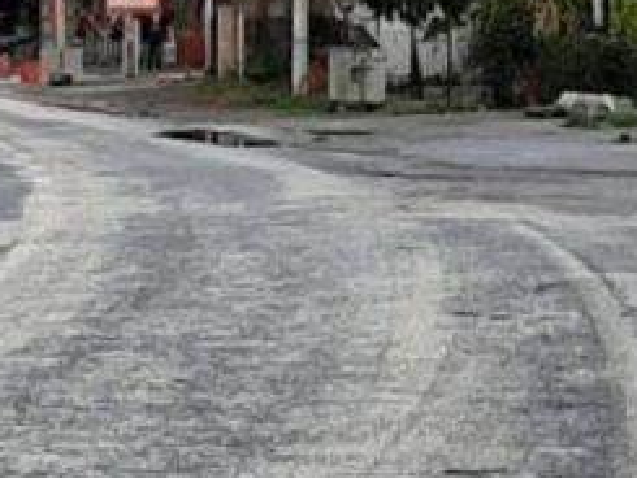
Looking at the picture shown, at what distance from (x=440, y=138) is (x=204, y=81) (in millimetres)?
25001

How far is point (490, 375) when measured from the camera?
1485 centimetres

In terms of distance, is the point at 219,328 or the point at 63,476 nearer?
the point at 63,476

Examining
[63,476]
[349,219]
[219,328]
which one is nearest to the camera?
[63,476]

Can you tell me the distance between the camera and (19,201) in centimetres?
2960

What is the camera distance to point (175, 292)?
19.3 metres

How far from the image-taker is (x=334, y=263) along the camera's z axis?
2127 centimetres

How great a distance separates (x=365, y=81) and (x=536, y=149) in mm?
15421

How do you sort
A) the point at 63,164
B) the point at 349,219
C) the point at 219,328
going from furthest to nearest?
the point at 63,164 > the point at 349,219 > the point at 219,328

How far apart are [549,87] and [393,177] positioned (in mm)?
20305

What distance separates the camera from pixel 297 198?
2917 centimetres

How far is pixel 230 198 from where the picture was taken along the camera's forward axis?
29.5m

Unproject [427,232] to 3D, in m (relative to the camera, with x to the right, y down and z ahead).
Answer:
(0.85, -0.05, 24.38)

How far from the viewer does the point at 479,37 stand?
184ft

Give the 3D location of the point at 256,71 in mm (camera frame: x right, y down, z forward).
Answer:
(-1329, -3580, 66380)

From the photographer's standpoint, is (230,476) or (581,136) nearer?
(230,476)

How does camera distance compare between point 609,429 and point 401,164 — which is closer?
point 609,429

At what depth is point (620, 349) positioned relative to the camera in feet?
52.8

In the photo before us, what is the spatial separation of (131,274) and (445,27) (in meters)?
39.1

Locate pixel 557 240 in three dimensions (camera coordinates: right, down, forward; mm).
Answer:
(1808, 9, 23707)

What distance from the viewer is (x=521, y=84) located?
2162 inches

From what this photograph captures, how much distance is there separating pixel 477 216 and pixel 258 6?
147 ft

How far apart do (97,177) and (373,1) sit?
996 inches
